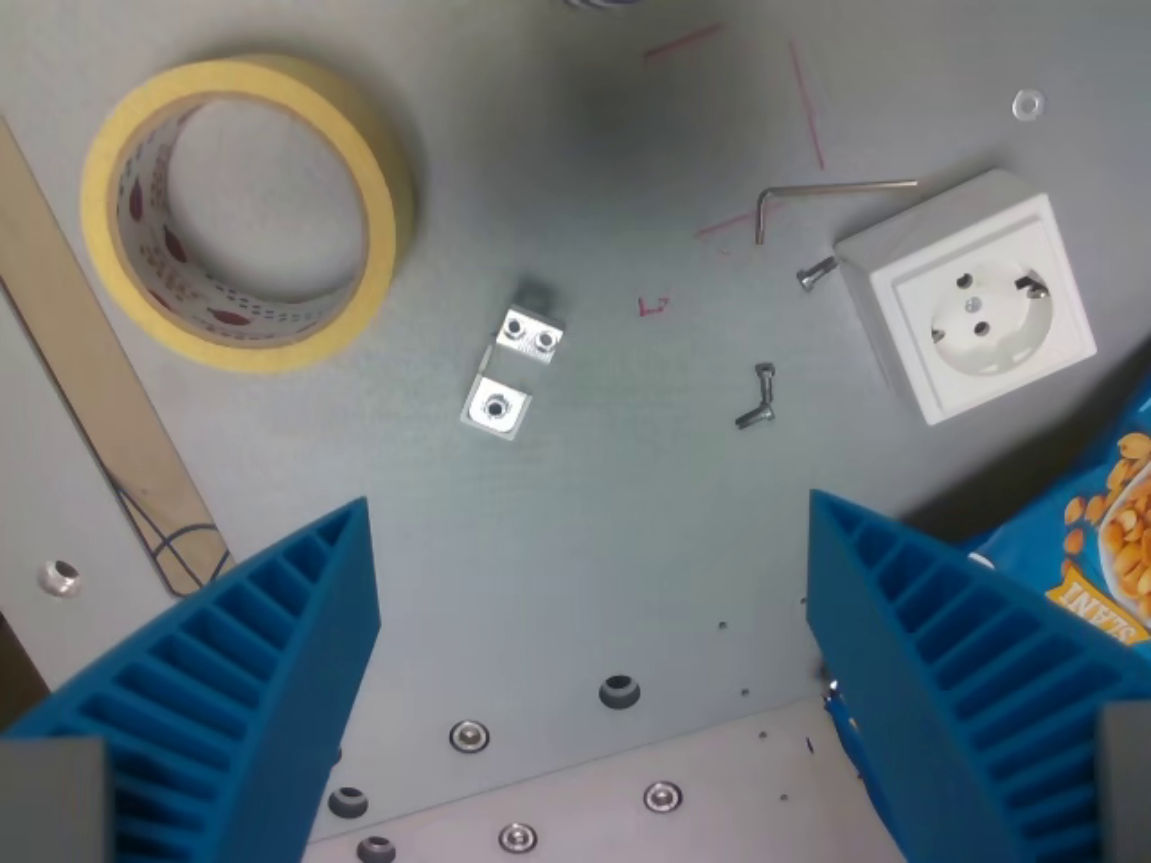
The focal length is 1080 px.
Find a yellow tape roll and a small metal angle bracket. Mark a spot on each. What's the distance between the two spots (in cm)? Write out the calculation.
Yellow tape roll: at (243, 207), depth ≈ 39.0 cm
Small metal angle bracket: at (513, 374), depth ≈ 39.1 cm
Offset across the image ≈ 11.3 cm
Depth offset = 39.1 − 39.0 = 0.1 cm
Total distance = √(offset across the image² + depth offset²) = √(11.3² + 0.1²) = 11.3 cm
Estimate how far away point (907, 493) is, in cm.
43.9
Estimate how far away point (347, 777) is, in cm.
48.5
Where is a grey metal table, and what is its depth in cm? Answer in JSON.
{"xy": [594, 522], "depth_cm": 44.0}
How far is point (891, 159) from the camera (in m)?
0.39
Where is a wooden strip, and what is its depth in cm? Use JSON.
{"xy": [101, 387], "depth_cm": 42.1}
